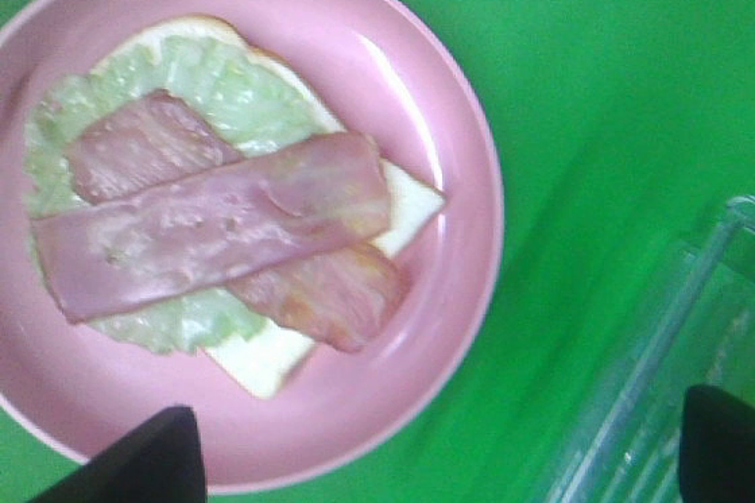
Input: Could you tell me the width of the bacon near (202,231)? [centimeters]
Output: I'd estimate 4.1 cm.
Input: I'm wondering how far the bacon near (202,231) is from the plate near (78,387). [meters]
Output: Estimated: 0.079 m.
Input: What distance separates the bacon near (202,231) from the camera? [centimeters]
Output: It's roughly 25.2 cm from the lens.
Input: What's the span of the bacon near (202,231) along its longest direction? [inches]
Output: 5.0 in end to end.
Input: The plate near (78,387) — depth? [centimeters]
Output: 26.2 cm.
